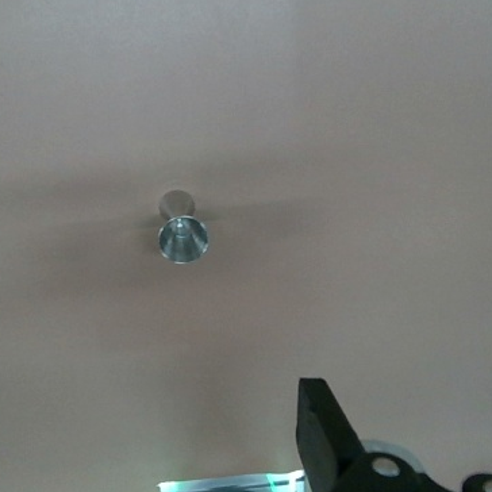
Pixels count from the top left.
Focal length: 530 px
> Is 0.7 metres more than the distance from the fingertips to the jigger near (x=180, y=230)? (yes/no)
yes
